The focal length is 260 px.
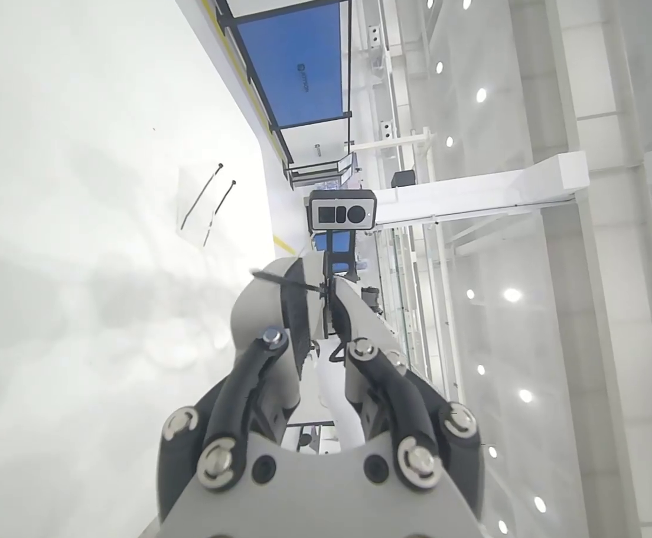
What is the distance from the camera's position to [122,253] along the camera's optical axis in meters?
0.216

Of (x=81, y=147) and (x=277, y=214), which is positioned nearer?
(x=81, y=147)

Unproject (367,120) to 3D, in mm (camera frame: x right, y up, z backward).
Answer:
(621, 2250, -3988)

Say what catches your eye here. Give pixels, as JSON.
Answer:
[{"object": "zip tie", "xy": [279, 279]}]

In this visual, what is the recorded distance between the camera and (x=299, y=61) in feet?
5.586

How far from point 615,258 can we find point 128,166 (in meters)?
3.582

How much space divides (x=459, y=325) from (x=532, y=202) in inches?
84.82

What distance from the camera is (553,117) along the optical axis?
9.767 feet

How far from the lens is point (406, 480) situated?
54 millimetres

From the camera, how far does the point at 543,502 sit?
318.5 centimetres

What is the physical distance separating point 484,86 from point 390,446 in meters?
4.494

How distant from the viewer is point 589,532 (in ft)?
9.006

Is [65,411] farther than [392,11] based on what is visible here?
No

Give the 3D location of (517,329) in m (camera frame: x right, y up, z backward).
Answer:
(2.369, -0.751, -3.352)

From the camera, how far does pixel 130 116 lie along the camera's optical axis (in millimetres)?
240

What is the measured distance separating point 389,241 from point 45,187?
441.6 cm

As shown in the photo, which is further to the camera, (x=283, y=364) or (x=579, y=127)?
(x=579, y=127)

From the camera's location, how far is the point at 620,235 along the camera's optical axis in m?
2.489
